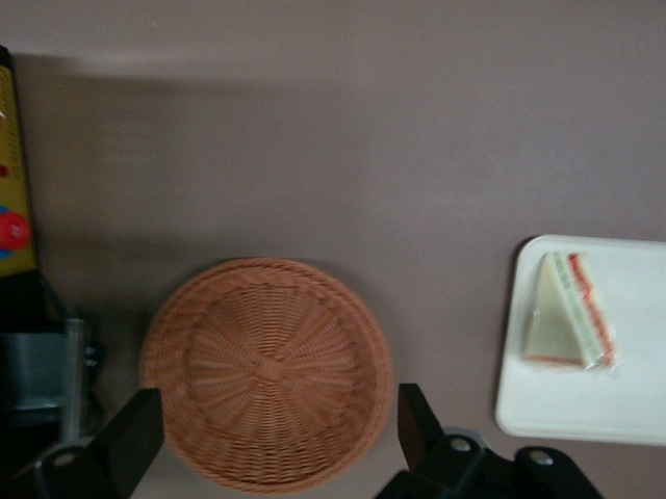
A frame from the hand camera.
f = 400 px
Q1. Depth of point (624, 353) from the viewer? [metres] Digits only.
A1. 0.518

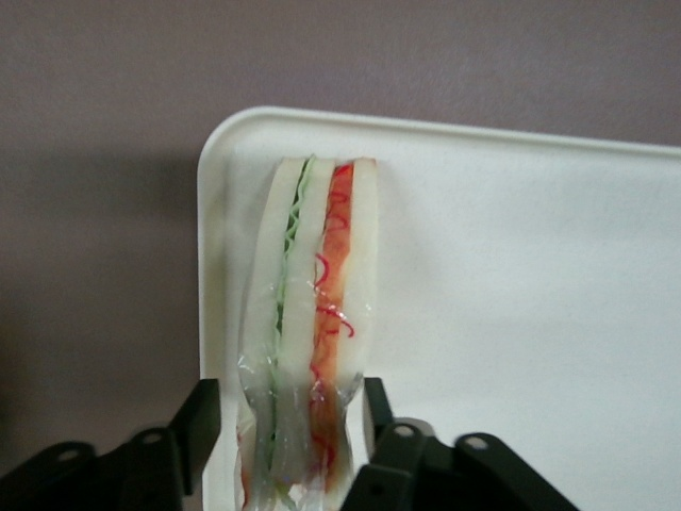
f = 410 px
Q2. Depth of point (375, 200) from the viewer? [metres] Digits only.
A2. 0.189

